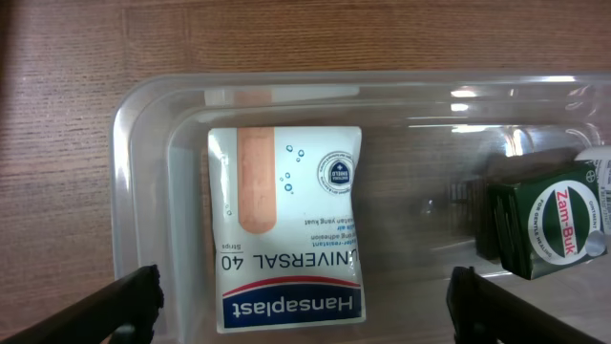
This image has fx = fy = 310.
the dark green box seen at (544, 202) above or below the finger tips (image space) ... above
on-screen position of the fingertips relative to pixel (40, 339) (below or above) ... above
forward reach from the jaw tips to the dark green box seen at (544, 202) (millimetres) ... 96
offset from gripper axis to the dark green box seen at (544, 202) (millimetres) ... right: 152, down: 30
